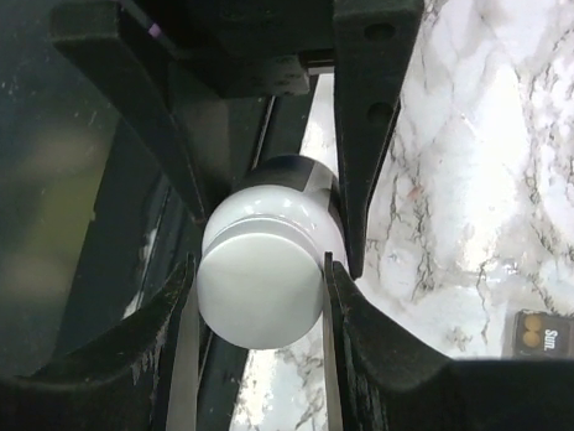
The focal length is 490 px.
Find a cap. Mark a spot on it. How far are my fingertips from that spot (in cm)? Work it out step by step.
Where the fingertips would meet: at (266, 273), depth: about 14.9 cm
Cap: at (260, 290), depth: about 14.2 cm
Ahead = object depth - fingertip depth = 14.2 - 14.9 = -0.7 cm
Right of the fingertips: about -0.2 cm
Down from the fingertips: about 0.4 cm
Distance = sqrt(ahead^2 + right^2 + down^2) = sqrt((-0.7)^2 + (-0.2)^2 + 0.4^2) = 0.8 cm
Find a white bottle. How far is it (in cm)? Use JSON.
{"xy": [267, 237], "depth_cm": 13.7}
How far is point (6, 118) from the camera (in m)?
0.44
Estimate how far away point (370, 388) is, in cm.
6.3
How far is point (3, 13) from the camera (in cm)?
46.1
